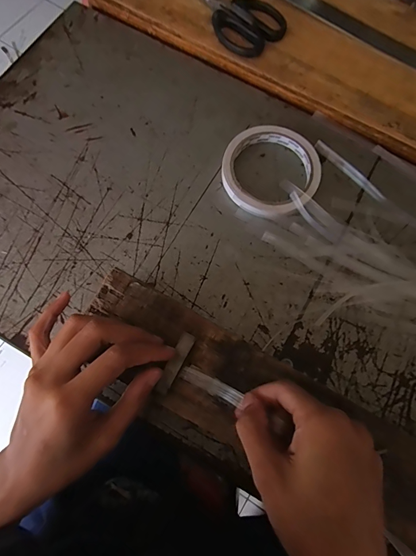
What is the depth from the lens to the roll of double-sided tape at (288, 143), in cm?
34.6
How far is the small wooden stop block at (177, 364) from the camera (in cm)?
24.6
